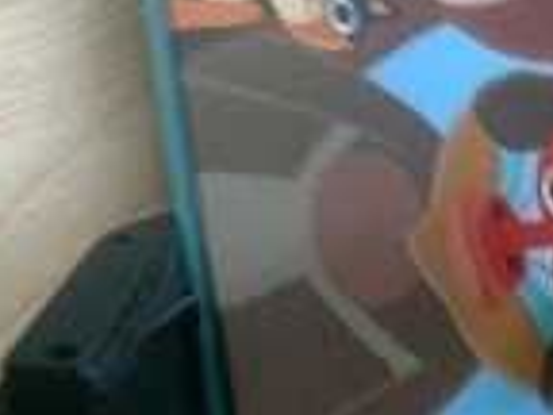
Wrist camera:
### Depth of the point at (543, 301) from the viewer in cm? Round it.
11

### How far into the scene is the point at (478, 347), counting from the camera in cm? Round it.
10

### Give me the range from the camera to the point at (504, 263). Use cm. Round it.
10

